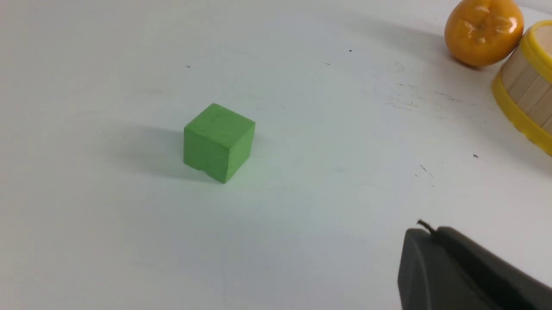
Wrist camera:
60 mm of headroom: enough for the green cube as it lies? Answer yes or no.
Yes.
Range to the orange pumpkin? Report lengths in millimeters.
427
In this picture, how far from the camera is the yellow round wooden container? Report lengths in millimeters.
390
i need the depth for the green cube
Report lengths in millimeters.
248
